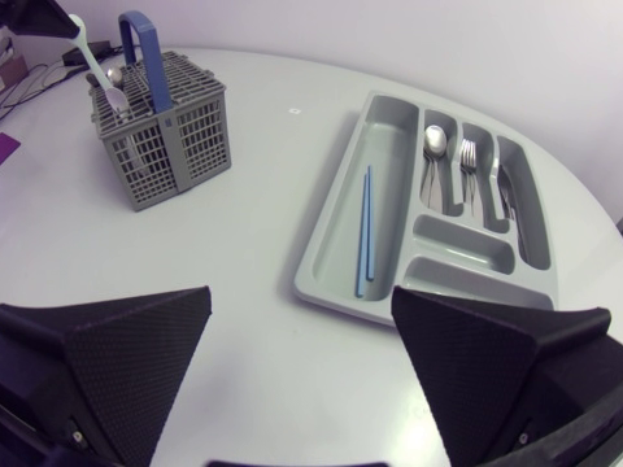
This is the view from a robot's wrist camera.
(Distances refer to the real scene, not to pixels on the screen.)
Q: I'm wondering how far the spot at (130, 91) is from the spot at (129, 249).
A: 19.3 centimeters
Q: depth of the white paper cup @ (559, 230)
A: I can't tell, because I don't see any white paper cup.
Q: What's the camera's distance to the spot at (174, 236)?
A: 30.3 centimeters
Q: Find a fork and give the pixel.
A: (470, 155)
